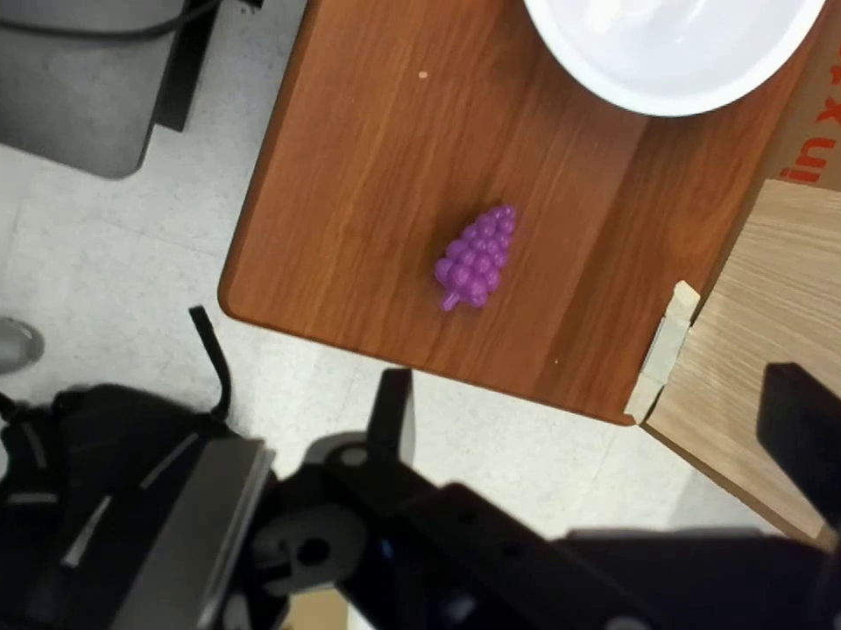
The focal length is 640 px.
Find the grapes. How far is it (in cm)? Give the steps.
Location: (477, 258)
Endpoints: (442, 309), (513, 209)
Apparent size = sqrt((513 - 442)^2 + (309 - 209)^2) = 123 px
Actual size ≈ 8.5 cm
Distance from the camera = focal length * actual size / apparent size = 640 * 8.5 / 123 = 44.2 cm
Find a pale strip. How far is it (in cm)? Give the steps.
Location: (662, 355)
Endpoints: (635, 419), (690, 286)
Apparent size = sqrt((690 - 635)^2 + (419 - 286)^2) = 144 px
Actual size ≈ 11.8 cm
Distance from the camera = focal length * actual size / apparent size = 640 * 11.8 / 144 = 52.4 cm
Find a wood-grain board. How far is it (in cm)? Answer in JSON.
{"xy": [837, 272], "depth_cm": 44.6}
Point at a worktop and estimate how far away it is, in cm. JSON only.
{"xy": [339, 201], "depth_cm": 41.9}
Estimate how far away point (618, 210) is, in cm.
47.5
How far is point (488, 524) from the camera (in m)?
0.089
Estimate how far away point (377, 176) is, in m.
0.421
